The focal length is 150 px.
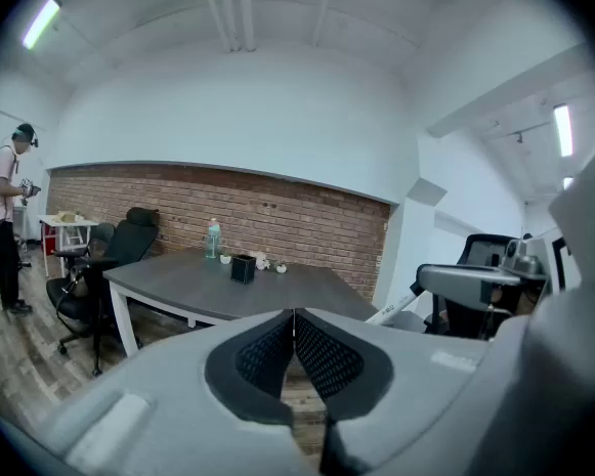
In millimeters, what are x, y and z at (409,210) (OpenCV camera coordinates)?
(1004, -244, 1199)

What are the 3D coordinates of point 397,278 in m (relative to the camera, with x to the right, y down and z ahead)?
(0.900, 0.374, 1.225)

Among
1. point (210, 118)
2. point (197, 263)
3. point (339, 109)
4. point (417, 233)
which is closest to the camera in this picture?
point (197, 263)

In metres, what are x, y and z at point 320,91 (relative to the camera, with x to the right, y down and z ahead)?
(0.204, -1.332, 1.071)

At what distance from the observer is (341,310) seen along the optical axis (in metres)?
0.60

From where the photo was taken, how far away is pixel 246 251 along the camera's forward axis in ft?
4.13

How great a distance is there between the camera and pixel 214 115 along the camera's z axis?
3.288 ft

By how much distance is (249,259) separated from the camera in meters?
0.77

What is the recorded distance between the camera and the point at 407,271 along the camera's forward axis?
1230 millimetres

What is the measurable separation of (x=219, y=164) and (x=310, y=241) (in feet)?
3.17

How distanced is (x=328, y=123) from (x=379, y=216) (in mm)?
966

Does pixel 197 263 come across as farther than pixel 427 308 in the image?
No

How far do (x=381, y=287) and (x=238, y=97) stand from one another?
217.9cm

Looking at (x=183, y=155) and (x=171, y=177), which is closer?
(x=183, y=155)

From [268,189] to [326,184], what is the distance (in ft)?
1.55

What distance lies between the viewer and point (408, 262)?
48.23 inches

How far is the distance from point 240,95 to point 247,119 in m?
0.29

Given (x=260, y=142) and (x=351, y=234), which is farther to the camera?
(x=351, y=234)

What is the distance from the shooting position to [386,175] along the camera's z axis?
3.950 ft

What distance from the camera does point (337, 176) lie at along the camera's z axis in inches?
45.46

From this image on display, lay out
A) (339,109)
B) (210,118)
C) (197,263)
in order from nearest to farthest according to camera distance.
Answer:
(197,263) → (210,118) → (339,109)

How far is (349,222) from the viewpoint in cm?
133.9

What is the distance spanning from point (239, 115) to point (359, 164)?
3.595 ft
